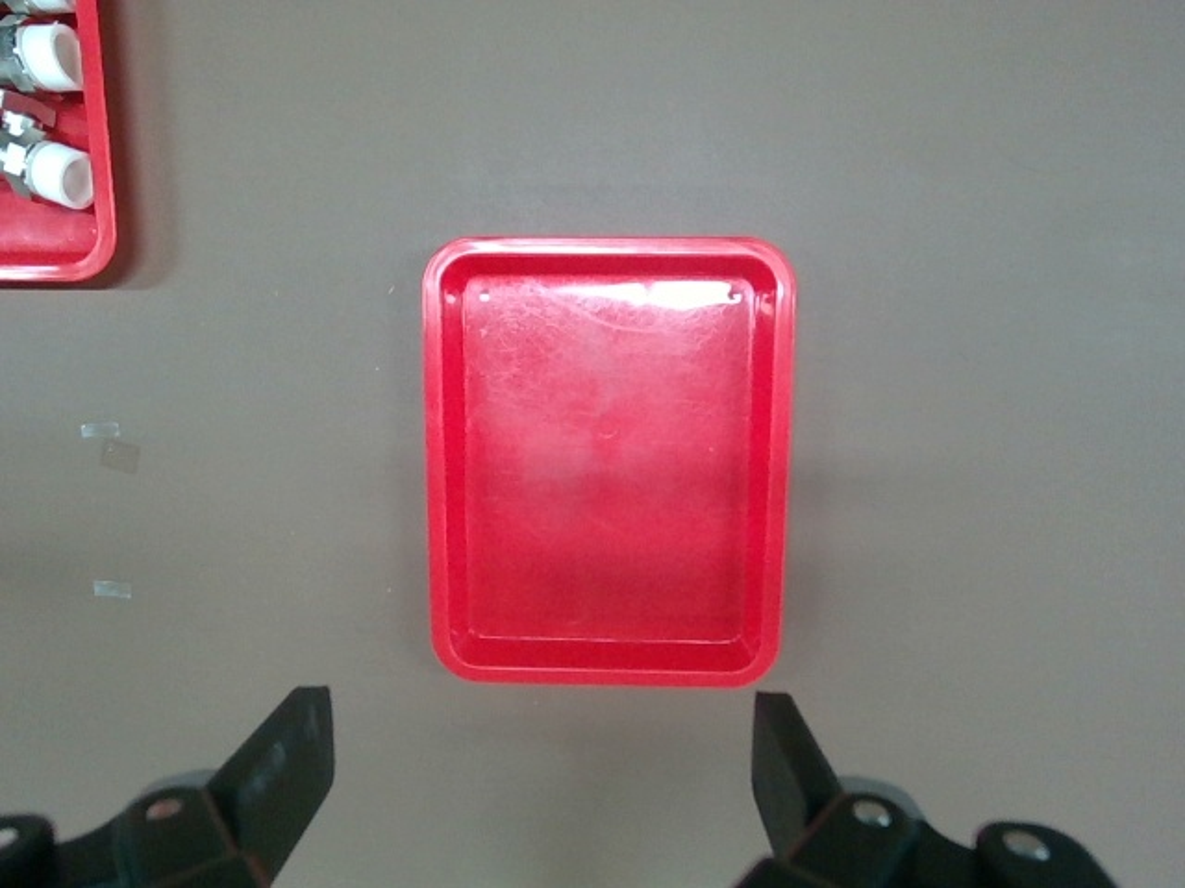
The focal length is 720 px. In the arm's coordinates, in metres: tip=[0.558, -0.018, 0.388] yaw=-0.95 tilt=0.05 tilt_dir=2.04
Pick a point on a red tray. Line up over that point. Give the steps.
Red tray: at (611, 483)
Spot straight below the gripper: (601, 468)
Offset right in the image ≈ 0.008 m
Offset up in the image ≈ -0.012 m
Image right, in the arm's axes = (cos(yaw), sin(yaw)) = (cos(-0.95), sin(-0.95)) = (0.582, -0.813)
Image up, in the arm's axes = (-sin(yaw), cos(yaw)) = (0.813, 0.582)
Move = offset right × image right + offset up × image up = 0.008 × (0.582, -0.813) + (-0.012) × (0.813, 0.582) = (-0.005, -0.013) m
Target = tip + move = (0.558, -0.018) + (-0.005, -0.013) = (0.553, -0.031) m
Distance to move = √((-0.005)² + (-0.013)²) = 0.014 m
Lined up already (within 0.02 m)? 0.014 < 0.02, so yes
